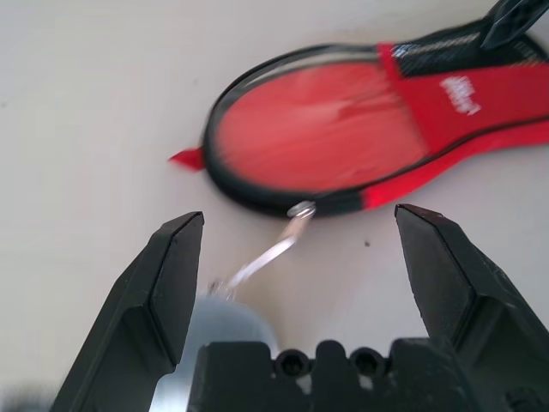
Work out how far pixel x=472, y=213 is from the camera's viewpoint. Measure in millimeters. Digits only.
218
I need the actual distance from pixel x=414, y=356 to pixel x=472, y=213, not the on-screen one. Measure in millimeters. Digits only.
190
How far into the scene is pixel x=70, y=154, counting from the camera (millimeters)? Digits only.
294
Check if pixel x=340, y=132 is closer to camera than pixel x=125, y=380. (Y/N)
N
